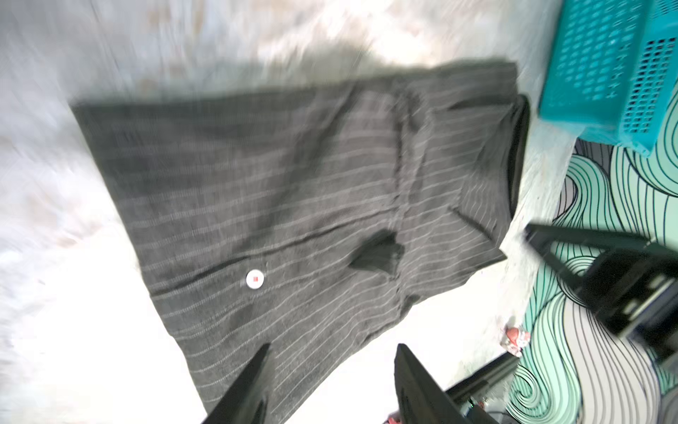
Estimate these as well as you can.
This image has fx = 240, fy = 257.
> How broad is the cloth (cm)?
24.9 centimeters
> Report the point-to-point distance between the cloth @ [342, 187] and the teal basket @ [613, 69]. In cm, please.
41.3 centimeters
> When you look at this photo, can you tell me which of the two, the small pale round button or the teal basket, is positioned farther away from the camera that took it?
the teal basket
